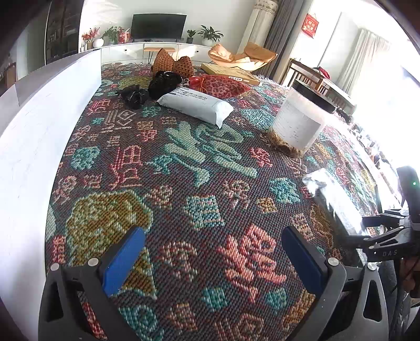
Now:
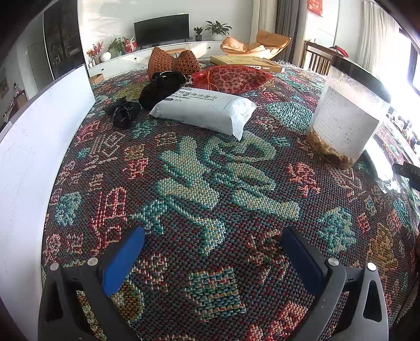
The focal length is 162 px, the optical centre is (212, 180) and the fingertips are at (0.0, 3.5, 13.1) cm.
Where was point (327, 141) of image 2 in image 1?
[281, 136]
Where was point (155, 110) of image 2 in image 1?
[161, 99]
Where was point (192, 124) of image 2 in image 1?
[187, 114]
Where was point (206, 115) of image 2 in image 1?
[199, 108]
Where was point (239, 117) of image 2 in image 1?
[220, 114]
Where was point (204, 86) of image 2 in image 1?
[197, 88]
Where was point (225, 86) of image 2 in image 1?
[212, 91]
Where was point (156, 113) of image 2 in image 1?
[161, 102]
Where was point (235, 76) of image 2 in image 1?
[222, 85]
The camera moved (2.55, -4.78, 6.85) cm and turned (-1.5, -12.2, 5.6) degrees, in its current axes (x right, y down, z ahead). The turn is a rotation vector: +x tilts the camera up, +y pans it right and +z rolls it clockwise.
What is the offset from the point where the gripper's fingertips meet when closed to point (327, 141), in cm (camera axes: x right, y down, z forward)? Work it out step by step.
Same point in image 1: (281, 136)
Lens distortion: significant, but it mostly cancels in the depth
With the camera's turn undone = (281, 136) rotated by (1.5, 12.2, -5.6) degrees = (322, 116)
Shift in y = 116 - 141 = -25 px
Pixels from centre = 116 - 180 = -64 px
Depth = (focal length * move down - pixels from centre * move ahead) / shift = (162 * (-4.78) - (-64) * 6.85) / (-25) = (-774.36 - (-438.4)) / (-25) = -335.96 / (-25) = 13.4 cm
Right of the camera ~ 12.0 cm
Down from the camera ~ -4.1 cm
From the fingertips = (right, down, depth) - fingertips = (12.0, -4.1, 13.4) - (0.0, 3.5, 13.1) = (12.0, -7.6, 0.3) cm
Between the fingers? no
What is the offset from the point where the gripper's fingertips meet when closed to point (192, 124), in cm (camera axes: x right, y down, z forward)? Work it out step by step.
Same point in image 1: (187, 114)
Lens distortion: too large to triangulate
Depth ~ 18.1 cm
Right of the camera ~ -2.3 cm
Down from the camera ~ -6.6 cm
From the fingertips = (right, down, depth) - fingertips = (-2.3, -6.6, 18.1) - (0.0, 3.5, 13.1) = (-2.3, -10.1, 5.0) cm
Between the fingers? no
